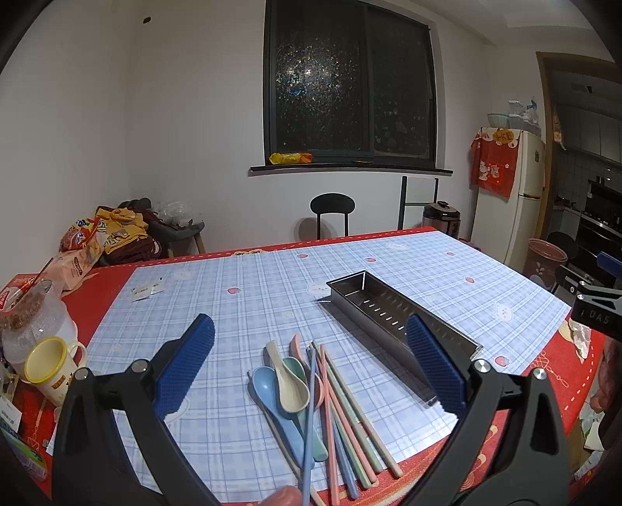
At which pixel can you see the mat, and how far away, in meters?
(272, 296), 0.482 meters

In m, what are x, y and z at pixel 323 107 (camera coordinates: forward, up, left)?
(1.385, 0.941, -0.081)

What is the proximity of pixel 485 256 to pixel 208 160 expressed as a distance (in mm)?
1388

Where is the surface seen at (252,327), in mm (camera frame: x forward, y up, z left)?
(390, -134, 101)

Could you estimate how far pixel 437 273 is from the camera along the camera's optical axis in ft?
1.803

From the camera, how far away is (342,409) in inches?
9.50

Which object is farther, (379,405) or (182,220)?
(182,220)

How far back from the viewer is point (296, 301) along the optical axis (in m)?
0.465

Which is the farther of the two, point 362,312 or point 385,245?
point 385,245

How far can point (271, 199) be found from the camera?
1.399m

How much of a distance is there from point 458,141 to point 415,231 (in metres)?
1.465

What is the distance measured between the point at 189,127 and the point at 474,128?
226.4 cm

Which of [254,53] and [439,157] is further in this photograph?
[439,157]

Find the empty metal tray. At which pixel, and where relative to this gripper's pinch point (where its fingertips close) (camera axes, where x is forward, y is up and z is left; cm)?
(393,307), offset (29.1, -7.3, -15.5)

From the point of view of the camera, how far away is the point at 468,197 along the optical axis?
1.862 metres

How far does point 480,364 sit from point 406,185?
69.96 inches

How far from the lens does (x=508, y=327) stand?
332mm

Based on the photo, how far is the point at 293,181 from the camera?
1.401 metres

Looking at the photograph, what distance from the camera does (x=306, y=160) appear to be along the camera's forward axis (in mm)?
1360
